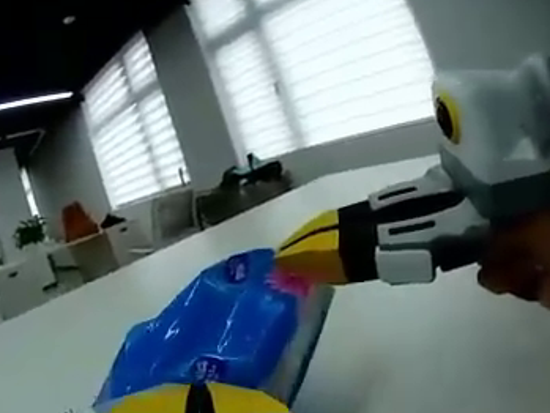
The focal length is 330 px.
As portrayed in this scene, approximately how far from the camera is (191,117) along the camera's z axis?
10.775ft

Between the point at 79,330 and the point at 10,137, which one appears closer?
the point at 79,330

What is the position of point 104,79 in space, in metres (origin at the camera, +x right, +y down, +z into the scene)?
(-2.307, -1.845, 4.002)

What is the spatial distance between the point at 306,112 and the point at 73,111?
4138 millimetres

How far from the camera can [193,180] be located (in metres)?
3.51

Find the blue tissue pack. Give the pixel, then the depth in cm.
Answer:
[210, 330], 16.2 cm

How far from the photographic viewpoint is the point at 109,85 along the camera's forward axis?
3.97m

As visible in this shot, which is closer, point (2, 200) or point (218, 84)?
point (218, 84)

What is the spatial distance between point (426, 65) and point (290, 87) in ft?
3.62

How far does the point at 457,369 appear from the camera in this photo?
0.20 meters

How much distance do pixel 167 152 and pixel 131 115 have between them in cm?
81.1

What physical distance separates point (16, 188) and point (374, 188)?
18.511 feet

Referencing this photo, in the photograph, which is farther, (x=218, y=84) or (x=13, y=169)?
(x=13, y=169)

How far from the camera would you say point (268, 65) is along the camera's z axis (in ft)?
8.50

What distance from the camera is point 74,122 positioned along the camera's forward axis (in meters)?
4.60

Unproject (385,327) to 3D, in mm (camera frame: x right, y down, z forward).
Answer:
(110, 112, 294)

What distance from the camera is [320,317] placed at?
7.57 inches

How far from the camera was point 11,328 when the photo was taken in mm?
521
